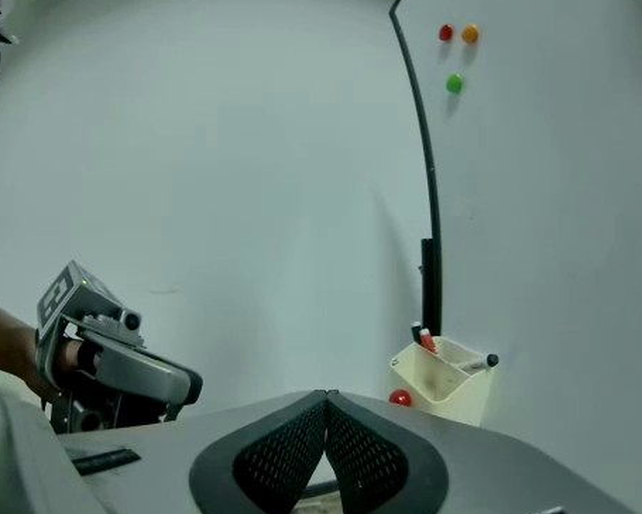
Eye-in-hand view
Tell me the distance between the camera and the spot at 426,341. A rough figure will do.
Around 28 cm
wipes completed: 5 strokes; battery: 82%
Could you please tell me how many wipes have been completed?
5 strokes
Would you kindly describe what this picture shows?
A gripper's dark textured fingers point towards a whiteboard with colourful round magnets and a cream pen holder, while a person's hand holds another grey and black device on the left.
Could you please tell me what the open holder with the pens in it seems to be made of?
It seems to be made of plastic.
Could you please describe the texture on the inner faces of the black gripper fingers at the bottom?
They have a grid-like pattern of small holes or dimples.
